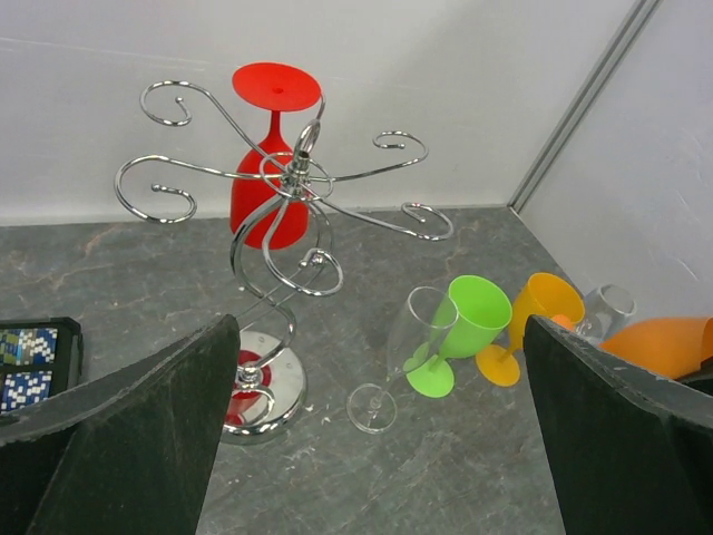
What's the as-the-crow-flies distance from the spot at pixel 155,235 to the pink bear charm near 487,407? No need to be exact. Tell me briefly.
I'd need a view that shows the pink bear charm, and this one doesn't.

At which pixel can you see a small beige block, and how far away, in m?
I don't see the small beige block anywhere in the frame.

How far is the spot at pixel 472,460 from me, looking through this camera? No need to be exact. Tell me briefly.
Looks like 0.60 metres.

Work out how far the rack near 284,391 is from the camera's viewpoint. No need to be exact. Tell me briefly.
Estimated at 0.58 metres.

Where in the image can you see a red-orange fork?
The camera can't see the red-orange fork from here.

